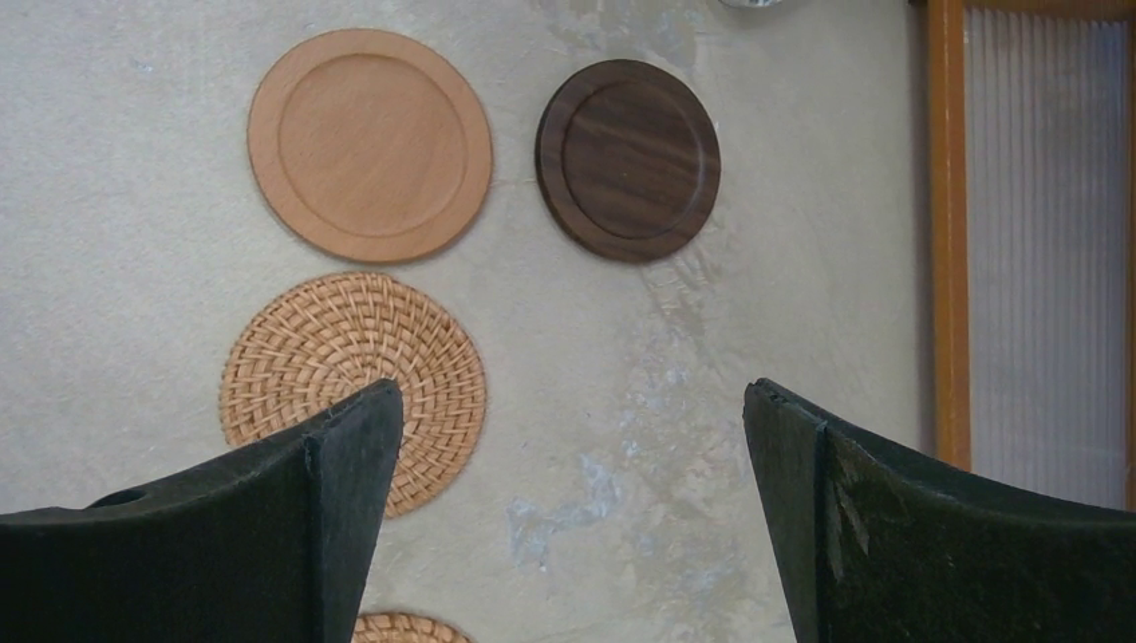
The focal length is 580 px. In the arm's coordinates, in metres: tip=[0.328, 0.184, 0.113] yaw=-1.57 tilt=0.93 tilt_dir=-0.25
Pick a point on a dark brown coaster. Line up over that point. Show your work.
Dark brown coaster: pixel (628, 164)
Where the gripper would land: (495, 364)
Offset right in the image ≈ 0.058 m
Offset up in the image ≈ 0.089 m
Image right, in the arm's axes = (cos(yaw), sin(yaw)) = (cos(-1.57), sin(-1.57)) = (0.001, -1.000)
Image up, in the arm's axes = (-sin(yaw), cos(yaw)) = (1.000, 0.001)
Move = offset right × image right + offset up × image up = 0.058 × (0.001, -1.000) + 0.089 × (1.000, 0.001) = (0.089, -0.058) m
New position = tip + move = (0.328, 0.184) + (0.089, -0.058) = (0.417, 0.126) m
Length of the move = √(0.089² + (-0.058)²) = 0.106 m
Lined up before moving (within 0.02 m)? 0.106 ≥ 0.02, so no
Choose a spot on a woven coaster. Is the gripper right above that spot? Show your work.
Woven coaster: pixel (352, 328)
Where the gripper would land: (495, 364)
Offset right in the image ≈ -0.057 m
Offset up in the image ≈ 0.015 m
Image right, in the arm's axes = (cos(yaw), sin(yaw)) = (cos(-1.57), sin(-1.57)) = (0.001, -1.000)
Image up, in the arm's axes = (-sin(yaw), cos(yaw)) = (1.000, 0.001)
Move = offset right × image right + offset up × image up = -0.057 × (0.001, -1.000) + 0.015 × (1.000, 0.001) = (0.015, 0.057) m
New position = tip + move = (0.328, 0.184) + (0.015, 0.057) = (0.343, 0.241) m
Length of the move = √(0.015² + 0.057²) = 0.059 m
Lined up (within 0.02 m)? 0.059 ≥ 0.02, so no
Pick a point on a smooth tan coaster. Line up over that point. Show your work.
Smooth tan coaster: pixel (369, 126)
Where the gripper would land: (495, 364)
Offset right in the image ≈ -0.051 m
Offset up in the image ≈ 0.093 m
Image right, in the arm's axes = (cos(yaw), sin(yaw)) = (cos(-1.57), sin(-1.57)) = (0.001, -1.000)
Image up, in the arm's axes = (-sin(yaw), cos(yaw)) = (1.000, 0.001)
Move = offset right × image right + offset up × image up = -0.051 × (0.001, -1.000) + 0.093 × (1.000, 0.001) = (0.093, 0.051) m
New position = tip + move = (0.328, 0.184) + (0.093, 0.051) = (0.421, 0.235) m
Length of the move = √(0.093² + 0.051²) = 0.106 m
Lined up before moving (within 0.02 m)? 0.106 ≥ 0.02, so no
